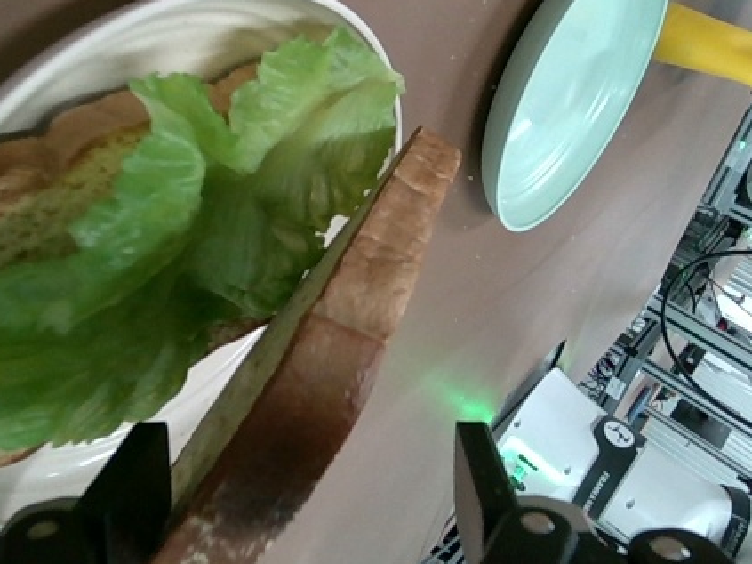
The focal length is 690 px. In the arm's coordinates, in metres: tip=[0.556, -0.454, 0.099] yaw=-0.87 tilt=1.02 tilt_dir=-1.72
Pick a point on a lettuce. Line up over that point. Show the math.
Lettuce: pixel (173, 264)
Going straight down, the gripper lands at: (140, 294)
Offset right in the image ≈ 0.013 m
Offset up in the image ≈ 0.000 m
Image right, in the arm's axes = (cos(yaw), sin(yaw)) = (cos(-0.87), sin(-0.87)) = (0.645, -0.764)
Image up, in the arm's axes = (-sin(yaw), cos(yaw)) = (0.764, 0.645)
Move = offset right * image right + offset up * image up = 0.013 * (0.645, -0.764) + 0.000 * (0.764, 0.645) = (0.008, -0.010) m
New position = tip + move = (0.556, -0.454) + (0.008, -0.010) = (0.564, -0.464) m
Distance to move = sqrt(0.008^2 + (-0.010)^2) = 0.013 m
Lined up already (within 0.02 m)? 0.013 < 0.02, so yes
